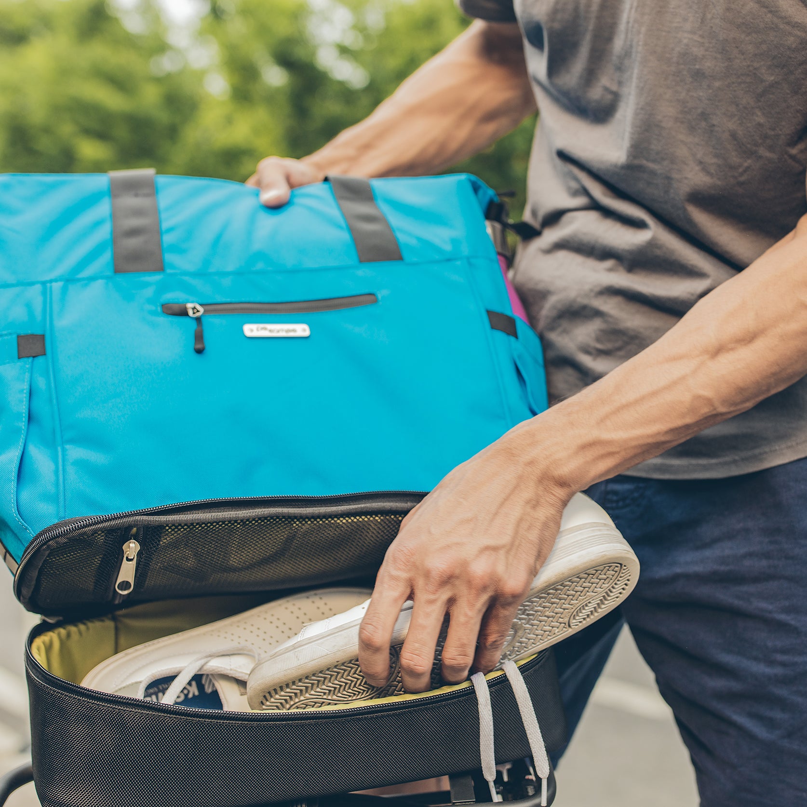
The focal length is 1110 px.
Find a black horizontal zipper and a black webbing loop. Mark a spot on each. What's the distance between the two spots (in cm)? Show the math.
Black horizontal zipper: pixel (217, 510), depth ≈ 74.8 cm
Black webbing loop: pixel (135, 222), depth ≈ 86.7 cm
Offset across the image ≈ 22.9 cm
Depth offset = 86.7 - 74.8 = 11.9 cm
Total distance = sqrt(offset across the image^2 + depth offset^2) = sqrt(22.9^2 + 11.9^2) = 25.8 cm
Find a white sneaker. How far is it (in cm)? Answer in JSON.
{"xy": [534, 628], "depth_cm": 76.1}
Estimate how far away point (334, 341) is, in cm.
85.6
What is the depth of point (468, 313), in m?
0.903
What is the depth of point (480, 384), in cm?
87.9
